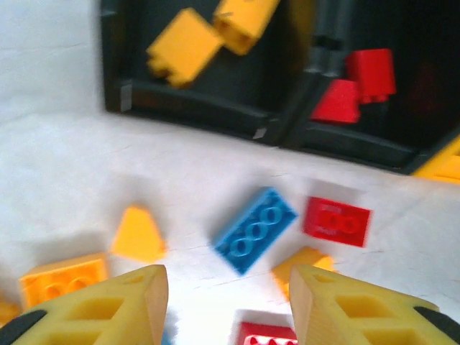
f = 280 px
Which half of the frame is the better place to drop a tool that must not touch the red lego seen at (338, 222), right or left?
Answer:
Left
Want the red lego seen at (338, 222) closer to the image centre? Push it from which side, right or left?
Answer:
Right
